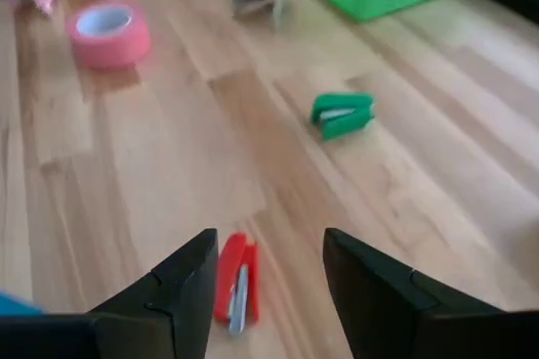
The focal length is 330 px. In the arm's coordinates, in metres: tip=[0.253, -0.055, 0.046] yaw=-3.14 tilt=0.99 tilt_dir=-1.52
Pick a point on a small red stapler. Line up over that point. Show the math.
Small red stapler: pixel (236, 289)
Going straight down, the gripper lands at: (274, 299)
Gap right in the picture ≈ -0.018 m
Gap up in the picture ≈ 0.003 m
Picture right, in the arm's axes = (cos(yaw), sin(yaw)) = (cos(-3.14), sin(-3.14)) = (-1.000, -0.002)
Picture up, in the arm's axes = (-sin(yaw), cos(yaw)) = (0.002, -1.000)
Move = gap right · picture right + gap up · picture up = -0.018 · (-1.000, -0.002) + 0.003 · (0.002, -1.000) = (0.018, -0.003) m
New position = tip + move = (0.253, -0.055) + (0.018, -0.003) = (0.271, -0.058) m
Distance to move = √(0.018² + (-0.003)²) = 0.018 m
Lined up to begin with (within 0.02 m)? 0.018 < 0.02, so yes
